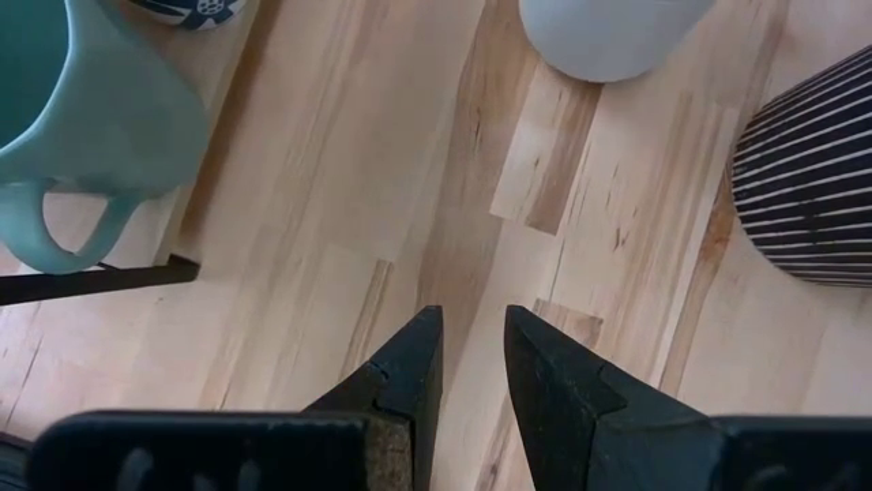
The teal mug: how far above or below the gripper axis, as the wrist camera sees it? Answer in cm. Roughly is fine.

4 up

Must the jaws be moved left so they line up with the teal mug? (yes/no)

yes

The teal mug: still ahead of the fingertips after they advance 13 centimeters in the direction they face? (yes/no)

no

